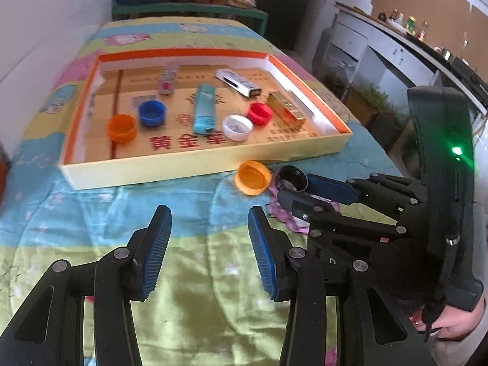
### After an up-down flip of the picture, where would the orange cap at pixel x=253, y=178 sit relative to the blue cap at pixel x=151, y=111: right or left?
right

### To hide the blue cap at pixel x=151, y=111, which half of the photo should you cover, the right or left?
left

